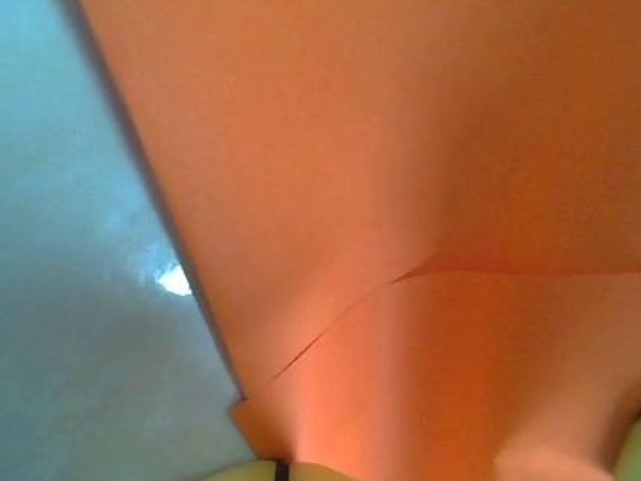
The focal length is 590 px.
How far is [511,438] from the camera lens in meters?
0.101

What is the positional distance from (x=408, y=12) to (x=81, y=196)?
0.043 m

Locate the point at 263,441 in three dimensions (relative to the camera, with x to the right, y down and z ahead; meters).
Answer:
(-0.008, 0.030, 0.086)

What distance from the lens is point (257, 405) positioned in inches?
3.26

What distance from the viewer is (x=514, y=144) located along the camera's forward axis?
0.085 m

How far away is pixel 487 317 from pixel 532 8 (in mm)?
44

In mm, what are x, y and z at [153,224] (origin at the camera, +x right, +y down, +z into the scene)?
(-19, -2, 66)

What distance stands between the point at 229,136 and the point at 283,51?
0.036ft

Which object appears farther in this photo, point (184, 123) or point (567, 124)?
point (567, 124)

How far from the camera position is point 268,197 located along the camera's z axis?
71 mm

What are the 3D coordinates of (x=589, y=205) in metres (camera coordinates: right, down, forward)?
(0.039, -0.005, 0.088)

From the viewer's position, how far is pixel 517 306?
9.3 centimetres

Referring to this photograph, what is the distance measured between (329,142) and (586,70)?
3.7 centimetres

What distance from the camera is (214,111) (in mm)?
64

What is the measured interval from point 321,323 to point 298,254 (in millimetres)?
12

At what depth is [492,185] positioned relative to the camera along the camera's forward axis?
87 millimetres

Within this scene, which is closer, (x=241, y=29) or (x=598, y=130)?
(x=241, y=29)

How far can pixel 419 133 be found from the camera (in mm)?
79

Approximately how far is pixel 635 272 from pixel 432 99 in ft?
0.131

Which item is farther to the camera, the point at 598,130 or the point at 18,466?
the point at 598,130

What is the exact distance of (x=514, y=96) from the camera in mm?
82
